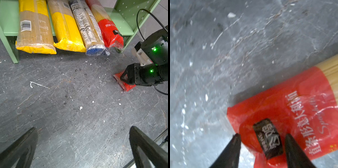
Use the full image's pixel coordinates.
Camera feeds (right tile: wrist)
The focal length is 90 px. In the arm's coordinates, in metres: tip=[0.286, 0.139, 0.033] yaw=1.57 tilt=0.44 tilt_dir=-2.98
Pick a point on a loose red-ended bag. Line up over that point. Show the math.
Loose red-ended bag: at (302, 110)
Where the gripper would land: (262, 137)
Gap right in the picture ≈ 0.037 m
Gap up in the picture ≈ 0.027 m
Picture right, in the arm's axes = (cos(yaw), sin(yaw)) = (cos(1.57), sin(1.57)) = (0.001, 1.000)
Picture up, in the arm's axes = (-sin(yaw), cos(yaw)) = (-1.000, 0.001)
Move = gap right × picture right + gap up × picture up = 0.037 × (0.001, 1.000) + 0.027 × (-1.000, 0.001) = (-0.027, 0.037) m
New position = tip + move = (0.286, 0.139) + (-0.027, 0.037) = (0.259, 0.176) m
Length of the move = √((-0.027)² + 0.037²) = 0.046 m
Already lined up (within 0.02 m)? 0.046 ≥ 0.02, so no
